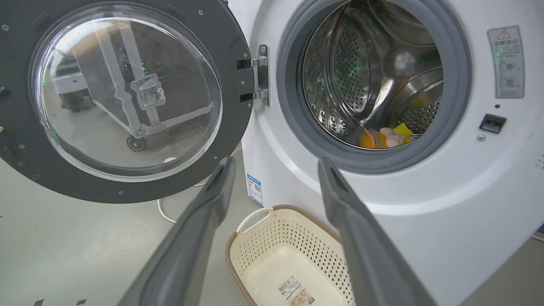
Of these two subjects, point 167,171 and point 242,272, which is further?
point 242,272

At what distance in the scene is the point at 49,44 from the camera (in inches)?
10.86

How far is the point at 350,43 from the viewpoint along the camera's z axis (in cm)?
67.1

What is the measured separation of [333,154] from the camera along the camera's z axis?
0.458 meters

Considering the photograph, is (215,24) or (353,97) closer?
(215,24)

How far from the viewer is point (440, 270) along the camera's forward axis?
1.199 feet

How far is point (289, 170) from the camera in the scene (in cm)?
55.2

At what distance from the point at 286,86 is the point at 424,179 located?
320 mm

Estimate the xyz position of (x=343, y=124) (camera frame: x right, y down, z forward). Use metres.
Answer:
(0.258, -0.100, 0.748)

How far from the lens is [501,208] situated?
265mm

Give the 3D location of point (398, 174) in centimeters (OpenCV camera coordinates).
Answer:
(22.7, 4.0, 37.0)

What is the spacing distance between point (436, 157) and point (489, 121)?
0.266ft

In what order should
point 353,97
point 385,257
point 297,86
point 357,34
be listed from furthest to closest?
point 353,97, point 357,34, point 297,86, point 385,257

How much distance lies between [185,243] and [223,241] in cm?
66.8

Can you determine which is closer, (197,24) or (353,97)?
(197,24)

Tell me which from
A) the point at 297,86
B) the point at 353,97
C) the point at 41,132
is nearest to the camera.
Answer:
the point at 41,132

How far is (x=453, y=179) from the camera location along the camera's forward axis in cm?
30.9

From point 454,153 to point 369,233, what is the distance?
32.8 cm

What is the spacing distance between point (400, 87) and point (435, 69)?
0.339ft

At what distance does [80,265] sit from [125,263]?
0.137 m

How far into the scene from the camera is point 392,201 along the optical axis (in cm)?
39.3

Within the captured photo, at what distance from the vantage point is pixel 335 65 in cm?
72.6

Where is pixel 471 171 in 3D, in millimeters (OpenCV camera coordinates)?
(287, 28, 289)
